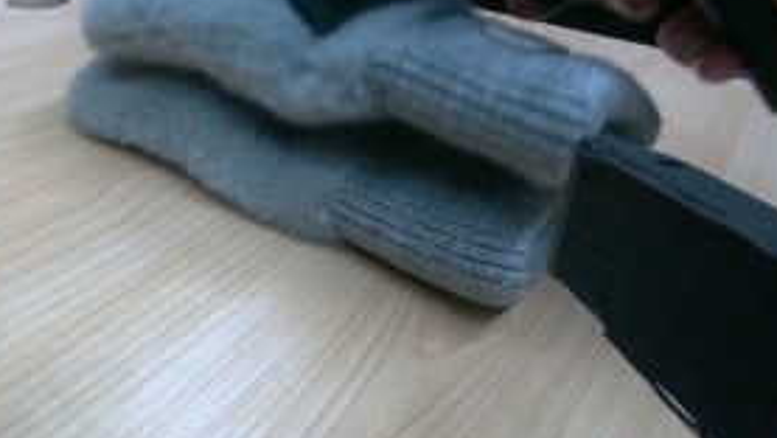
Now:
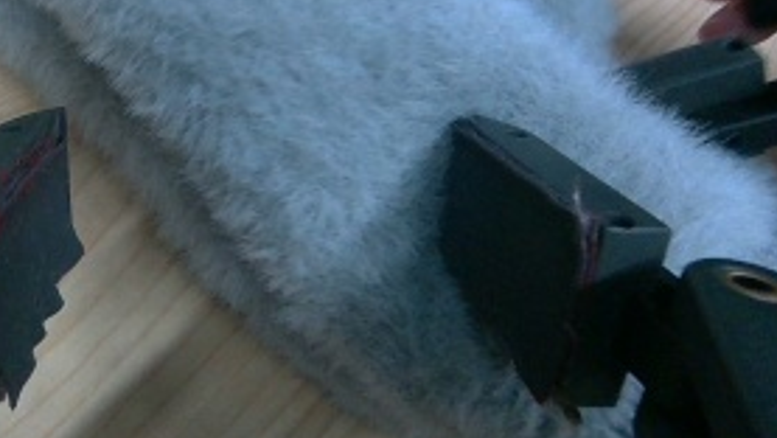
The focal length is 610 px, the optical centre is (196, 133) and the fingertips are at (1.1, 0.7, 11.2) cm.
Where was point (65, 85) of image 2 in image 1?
[147, 123]
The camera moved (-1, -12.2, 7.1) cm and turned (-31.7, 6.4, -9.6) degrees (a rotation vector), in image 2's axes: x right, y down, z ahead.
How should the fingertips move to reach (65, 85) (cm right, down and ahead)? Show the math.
Match in image 1: (147, 123)
Lens distortion: small
Without the rotation = (147, 123) rotated by (31.7, -6.4, 9.6) degrees = (95, -277)
Shift in y = -277 - 85 = -362 px
Pixels from centre = -277 - 133 = -410 px
Depth = (focal length * move down - pixels from centre * move ahead) / shift = (610 * (-12.2) - (-410) * 7.1) / (-362) = (-7442 - (-2911)) / (-362) = -4531 / (-362) = 12.5 cm
Right of the camera = (x - centre x) * depth / focal length = (65 - 196) * 12.5 / 610 = -2.7 cm
Down from the camera = (y - centre y) * depth / focal length = (85 - 133) * 12.5 / 610 = -1.0 cm
Offset = (right, down, depth) - fingertips = (-2.7, -1.0, 12.5) - (1.1, 0.7, 11.2) = (-3.8, -1.7, 1.3) cm
Would closing now pinch that exact spot? no
